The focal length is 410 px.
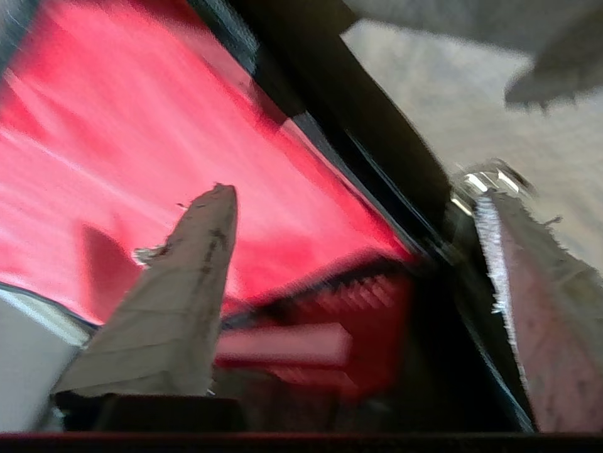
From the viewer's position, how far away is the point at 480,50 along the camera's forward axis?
0.14 metres

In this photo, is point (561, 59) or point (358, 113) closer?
point (561, 59)

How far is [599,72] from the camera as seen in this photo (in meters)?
0.13

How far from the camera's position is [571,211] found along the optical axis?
18.0 cm

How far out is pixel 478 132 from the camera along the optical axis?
16.3 cm

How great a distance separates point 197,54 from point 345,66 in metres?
0.06

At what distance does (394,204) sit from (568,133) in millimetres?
73

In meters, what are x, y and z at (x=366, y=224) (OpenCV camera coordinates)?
(0.031, -0.001, 0.191)

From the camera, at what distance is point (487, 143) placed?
16.5 cm

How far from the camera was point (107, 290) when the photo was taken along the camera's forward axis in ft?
1.06

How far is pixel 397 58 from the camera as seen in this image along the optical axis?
0.487 ft

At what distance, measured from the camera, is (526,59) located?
0.13 metres

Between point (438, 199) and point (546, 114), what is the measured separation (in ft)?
0.21

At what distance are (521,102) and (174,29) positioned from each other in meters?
0.14

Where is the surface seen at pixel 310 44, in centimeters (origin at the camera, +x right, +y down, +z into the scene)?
(0.4, -6.9, 15.6)

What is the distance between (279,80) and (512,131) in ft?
0.32

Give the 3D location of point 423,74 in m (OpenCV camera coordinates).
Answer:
(0.046, -0.057, 0.150)

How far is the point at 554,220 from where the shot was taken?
0.19 m

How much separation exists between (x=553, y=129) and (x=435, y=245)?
7.1 centimetres

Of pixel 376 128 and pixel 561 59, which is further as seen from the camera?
pixel 376 128
